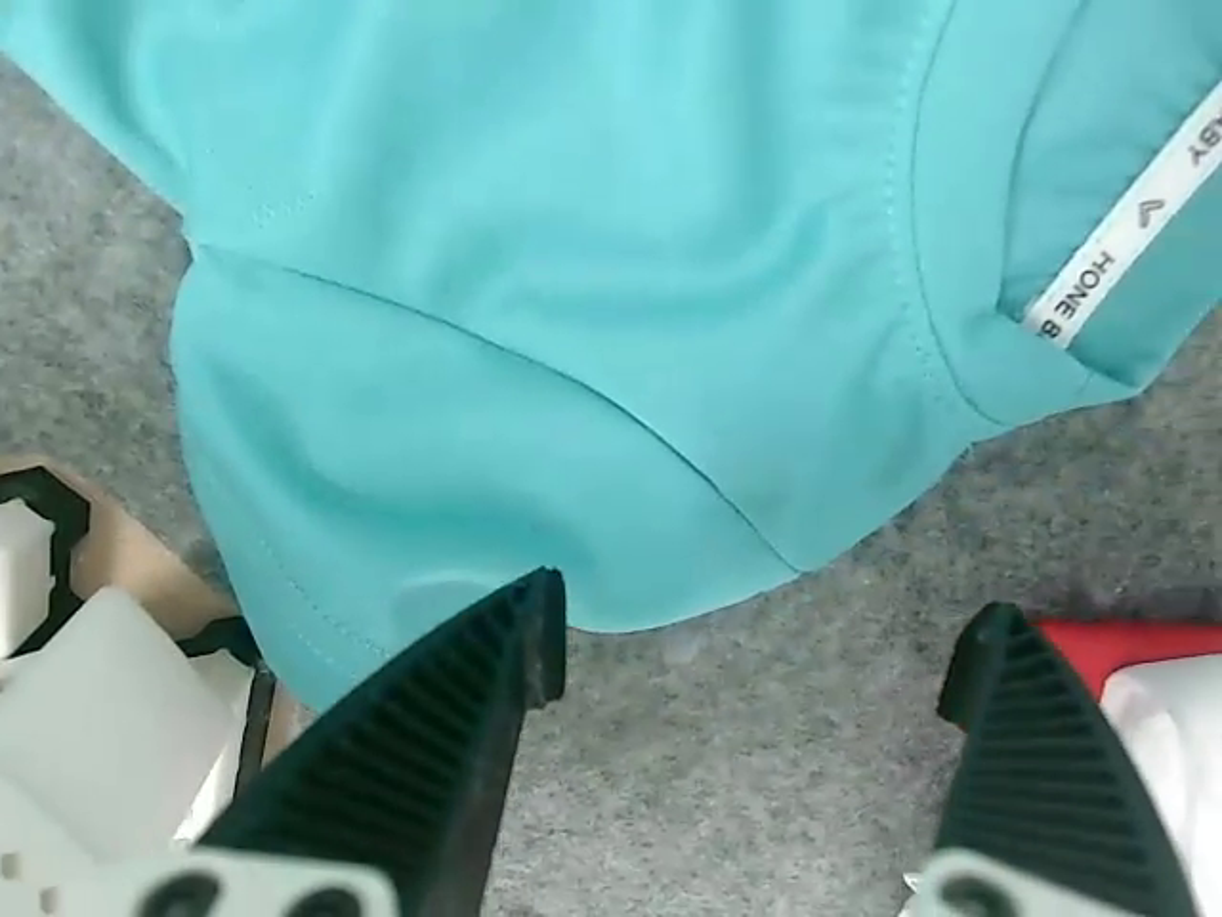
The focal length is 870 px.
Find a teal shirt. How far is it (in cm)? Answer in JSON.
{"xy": [573, 346], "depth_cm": 17.4}
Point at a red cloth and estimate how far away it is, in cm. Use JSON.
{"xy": [1127, 648], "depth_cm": 18.8}
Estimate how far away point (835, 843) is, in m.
0.233
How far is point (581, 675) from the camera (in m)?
0.208
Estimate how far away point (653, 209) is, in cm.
16.3
